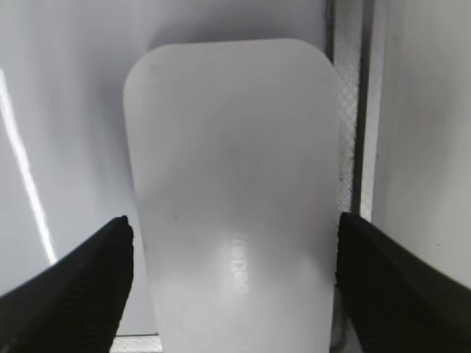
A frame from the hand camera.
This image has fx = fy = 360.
I'm trying to aim at the eraser @ x=235, y=176 — tell me the sideways and up/down shift. Roughly is fine. Right: 0 centimetres, up: 2 centimetres.
The eraser @ x=235, y=176 is how far from the camera? Roughly is fine. 11 centimetres.
